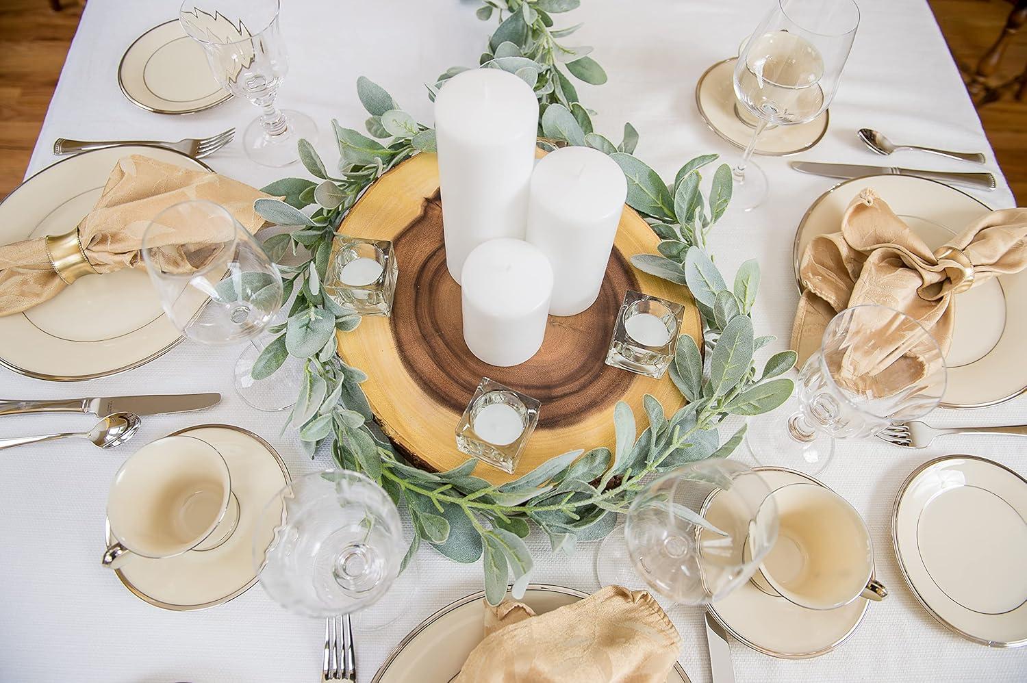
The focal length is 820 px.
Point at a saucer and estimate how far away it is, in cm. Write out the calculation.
Pixel: (780, 613)
Opposite edges: (756, 467), (795, 658)
Span in the image = √((795 - 756)² + (658 - 467)²) = 195 px
Physical span ≈ 15.2 cm
Depth = focal length × physical span / span in the image = 820 × 15.2 / 195 = 63.9 cm
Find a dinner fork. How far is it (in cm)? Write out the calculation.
Pixel: (181, 145)
Opposite edges: (53, 147), (230, 141)
Span in the image = √((230 - 53)² + (147 - 141)²) = 177 px
Physical span ≈ 18.2 cm
Depth = focal length × physical span / span in the image = 820 × 18.2 / 177 = 84.3 cm
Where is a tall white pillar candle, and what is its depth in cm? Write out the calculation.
Pixel: (483, 159)
Opposite edges: (458, 282), (491, 69)
Span in the image = √((491 - 458)² + (282 - 69)²) = 216 px
Physical span ≈ 16.3 cm
Depth = focal length × physical span / span in the image = 820 × 16.3 / 216 = 61.9 cm
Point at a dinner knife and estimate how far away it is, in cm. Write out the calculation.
Pixel: (893, 172)
Opposite edges: (789, 163), (994, 182)
Span in the image = √((994 - 789)² + (182 - 163)²) = 206 px
Physical span ≈ 21.5 cm
Depth = focal length × physical span / span in the image = 820 × 21.5 / 206 = 85.6 cm
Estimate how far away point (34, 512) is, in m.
0.685
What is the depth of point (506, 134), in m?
0.599
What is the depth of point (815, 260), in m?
0.781
